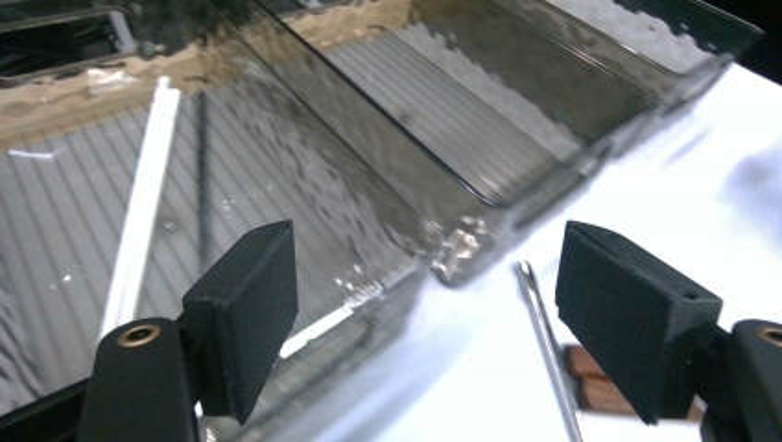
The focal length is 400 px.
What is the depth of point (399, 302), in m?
0.16
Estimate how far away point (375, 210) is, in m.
0.19
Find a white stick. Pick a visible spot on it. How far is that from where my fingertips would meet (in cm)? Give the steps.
Where the fingertips would meet: pixel (425, 247), depth ~ 11.4 cm
White stick: pixel (139, 221), depth ~ 22.4 cm
Forward = object depth - fingertip depth = 22.4 - 11.4 = 11.0 cm
Right of the fingertips ~ -15.1 cm
Down from the fingertips ~ -0.7 cm
Total distance = sqrt(forward**2 + right**2 + down**2) = sqrt(11.0**2 + (-15.1)**2 + (-0.7)**2) = 18.7 cm
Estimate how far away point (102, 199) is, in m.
0.23
